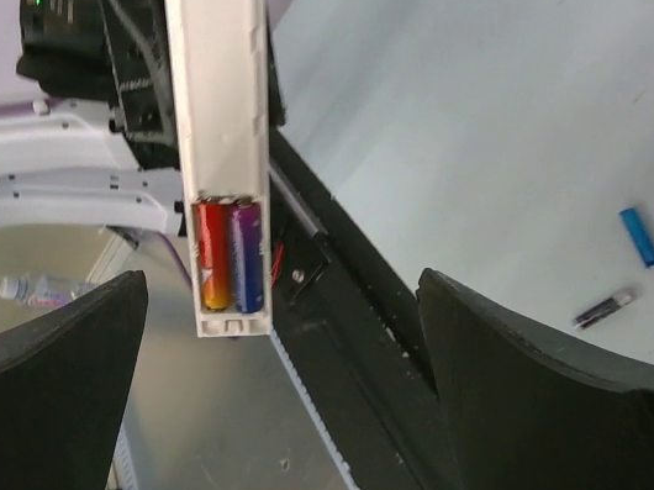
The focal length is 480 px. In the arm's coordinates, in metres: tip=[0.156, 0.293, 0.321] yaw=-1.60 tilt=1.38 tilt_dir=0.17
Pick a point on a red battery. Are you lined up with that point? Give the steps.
Red battery: at (210, 214)
Spot straight below the gripper: (579, 364)
Error right in the image: about -0.027 m
Error up in the image: about 0.027 m
Image right, in the arm's axes = (cos(yaw), sin(yaw)) = (cos(-1.60), sin(-1.60)) = (-0.029, -1.000)
Image up, in the arm's axes = (-sin(yaw), cos(yaw)) = (1.000, -0.029)
Move = error right * image right + error up * image up = -0.027 * (-0.029, -1.000) + 0.027 * (1.000, -0.029) = (0.028, 0.026) m
New position = tip + move = (0.156, 0.293) + (0.028, 0.026) = (0.184, 0.319) m
Length of the move = sqrt(0.028^2 + 0.026^2) = 0.038 m
Lined up (within 0.02 m)? 0.038 >= 0.02, so no
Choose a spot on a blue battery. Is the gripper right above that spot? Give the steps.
Blue battery: at (632, 220)
Spot straight below the gripper: (579, 364)
Error right in the image: about 0.057 m
Error up in the image: about 0.092 m
Image right, in the arm's axes = (cos(yaw), sin(yaw)) = (cos(-1.60), sin(-1.60)) = (-0.029, -1.000)
Image up, in the arm's axes = (-sin(yaw), cos(yaw)) = (1.000, -0.029)
Move = error right * image right + error up * image up = 0.057 * (-0.029, -1.000) + 0.092 * (1.000, -0.029) = (0.090, -0.060) m
New position = tip + move = (0.156, 0.293) + (0.090, -0.060) = (0.246, 0.233) m
Length of the move = sqrt(0.090^2 + (-0.060)^2) = 0.108 m
Lined up (within 0.02 m)? 0.108 >= 0.02, so no
